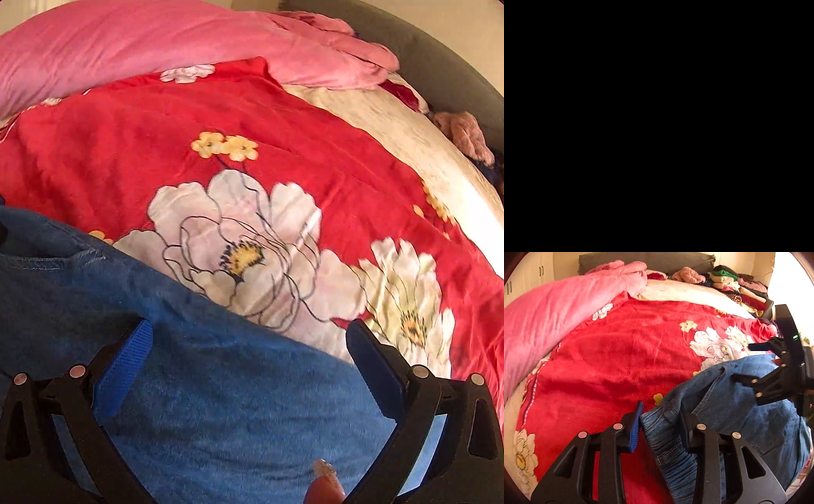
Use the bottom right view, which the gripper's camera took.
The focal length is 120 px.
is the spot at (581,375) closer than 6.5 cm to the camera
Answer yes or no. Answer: no
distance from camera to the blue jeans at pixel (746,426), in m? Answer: The blue jeans at pixel (746,426) sits about 0.117 m away.
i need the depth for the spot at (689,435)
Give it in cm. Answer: Close to 6.9 cm.
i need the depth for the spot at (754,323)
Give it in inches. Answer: About 13.0 in.
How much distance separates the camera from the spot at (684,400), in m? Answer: Close to 0.122 m.
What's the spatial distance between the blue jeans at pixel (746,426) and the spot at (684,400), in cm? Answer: Roughly 10.0 cm in a straight line.
